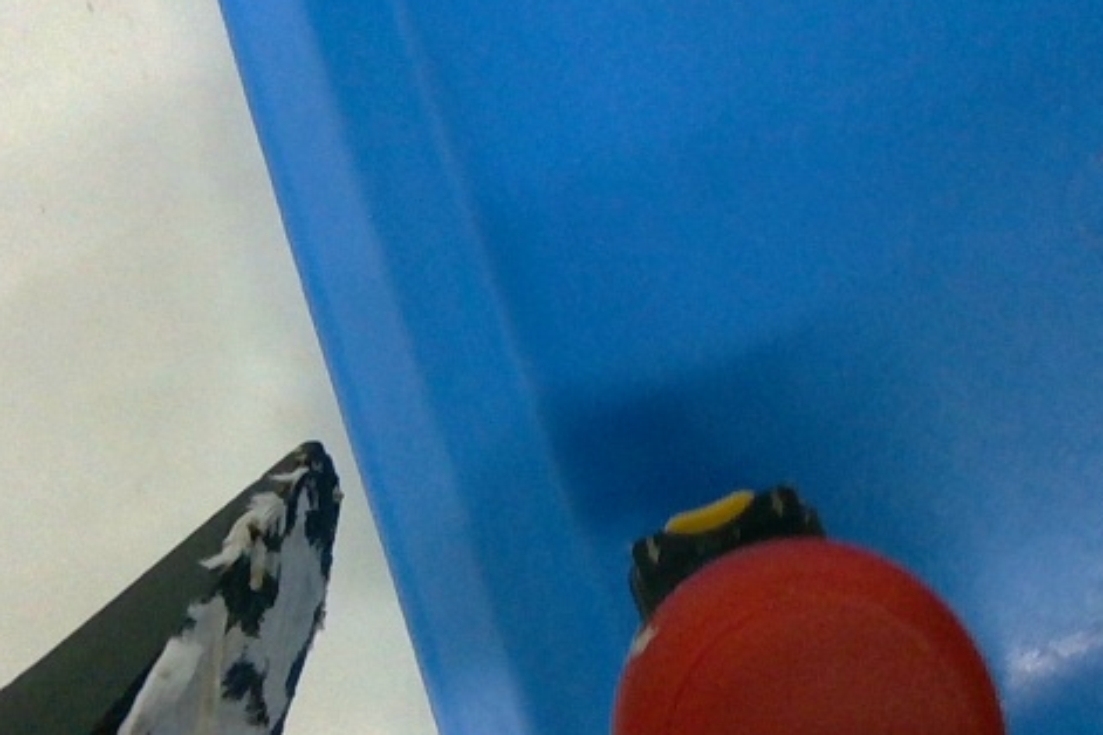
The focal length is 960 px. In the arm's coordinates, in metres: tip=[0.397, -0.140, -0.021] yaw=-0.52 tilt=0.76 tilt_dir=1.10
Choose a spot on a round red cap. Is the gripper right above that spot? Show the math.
Round red cap: pixel (809, 677)
Spot straight below the gripper: (731, 480)
Gap right in the image ≈ 0.005 m
Gap up in the image ≈ -0.017 m
Image right, in the arm's axes = (cos(yaw), sin(yaw)) = (cos(-0.52), sin(-0.52)) = (0.868, -0.497)
Image up, in the arm's axes = (-sin(yaw), cos(yaw)) = (0.497, 0.868)
Move = gap right · image right + gap up · image up = 0.005 · (0.868, -0.497) + (-0.017) · (0.497, 0.868) = (-0.004, -0.017) m
Target = tip + move = (0.397, -0.140) + (-0.004, -0.017) = (0.393, -0.157) m
Distance to move = √((-0.004)² + (-0.017)²) = 0.017 m
Lined up (within 0.02 m)? 0.017 < 0.02, so yes
